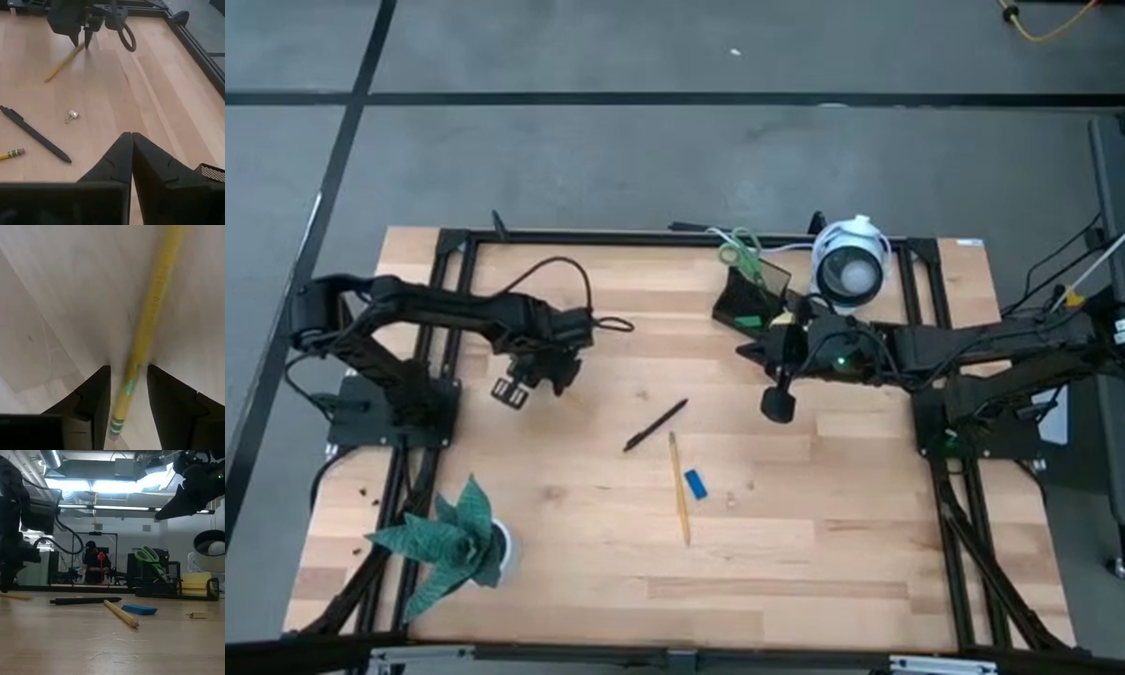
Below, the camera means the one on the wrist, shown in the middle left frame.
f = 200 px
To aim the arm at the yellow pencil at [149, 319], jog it 1 cm to the right and 3 cm up.
